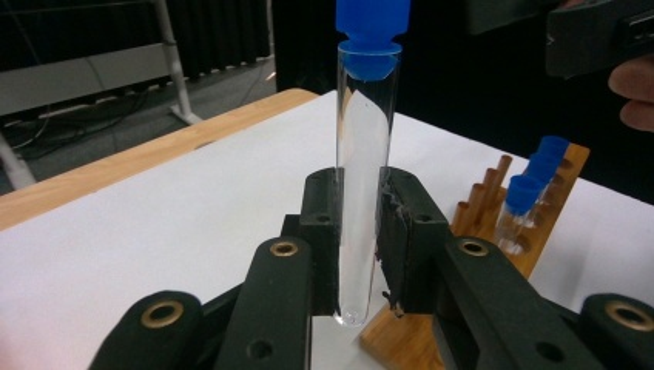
Tell me how far it is between the blue cap at [525, 187] and the blue-capped test tube at [370, 50].
=> 15.6 cm
Could you tell me the width of the blue cap at [525, 187]?
=> 1.5 cm
In terms of depth, which comes first from the camera: the blue-capped test tube at [370, 50] or the blue cap at [525, 187]?
=> The blue-capped test tube
